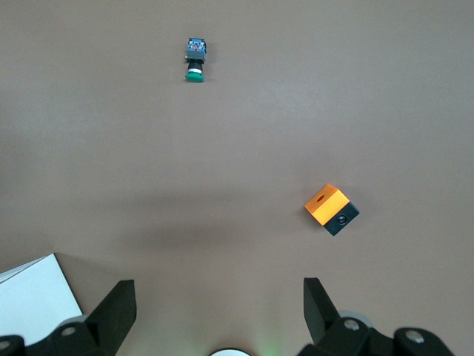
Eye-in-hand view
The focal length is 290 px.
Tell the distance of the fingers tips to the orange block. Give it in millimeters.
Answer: 434
